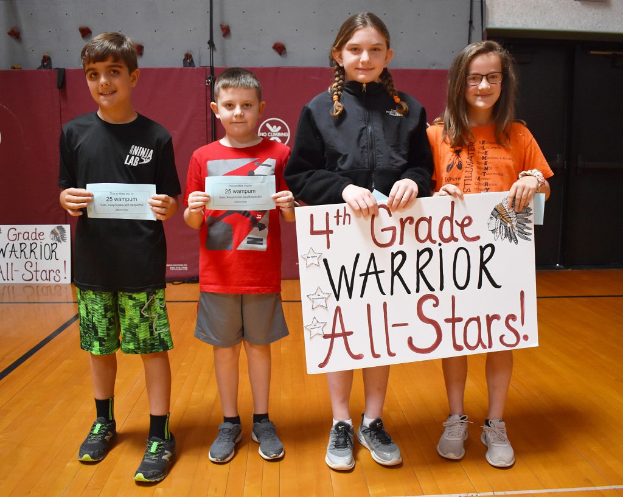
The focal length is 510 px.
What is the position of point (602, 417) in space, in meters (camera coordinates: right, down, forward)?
(1.17, 0.68, 2.07)

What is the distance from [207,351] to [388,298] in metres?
1.55

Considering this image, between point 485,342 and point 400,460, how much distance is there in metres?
0.49

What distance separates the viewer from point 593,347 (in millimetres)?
2885

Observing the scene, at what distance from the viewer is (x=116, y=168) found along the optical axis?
1.65 metres

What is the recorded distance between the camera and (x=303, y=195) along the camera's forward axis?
1623mm

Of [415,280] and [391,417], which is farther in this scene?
[391,417]

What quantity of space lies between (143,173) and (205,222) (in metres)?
0.26

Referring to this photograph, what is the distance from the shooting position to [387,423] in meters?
2.04

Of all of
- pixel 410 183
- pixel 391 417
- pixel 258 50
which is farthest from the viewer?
pixel 258 50

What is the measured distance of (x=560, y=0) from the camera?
4.60 m

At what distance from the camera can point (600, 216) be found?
5109 millimetres

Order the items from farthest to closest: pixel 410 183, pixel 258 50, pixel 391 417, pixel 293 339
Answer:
pixel 258 50
pixel 293 339
pixel 391 417
pixel 410 183

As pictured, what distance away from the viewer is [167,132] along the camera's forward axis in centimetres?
173

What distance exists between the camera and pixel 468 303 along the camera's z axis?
164 centimetres

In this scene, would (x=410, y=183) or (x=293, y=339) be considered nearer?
(x=410, y=183)

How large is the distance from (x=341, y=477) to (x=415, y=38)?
4.07m

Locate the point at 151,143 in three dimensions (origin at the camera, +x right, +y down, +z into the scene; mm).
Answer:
(-525, -344, 1688)

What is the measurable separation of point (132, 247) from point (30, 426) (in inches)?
36.9

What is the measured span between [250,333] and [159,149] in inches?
27.1

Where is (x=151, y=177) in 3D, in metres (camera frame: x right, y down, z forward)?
(-0.53, -0.23, 1.69)

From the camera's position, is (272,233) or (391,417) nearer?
(272,233)

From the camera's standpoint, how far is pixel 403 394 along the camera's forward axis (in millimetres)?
2295
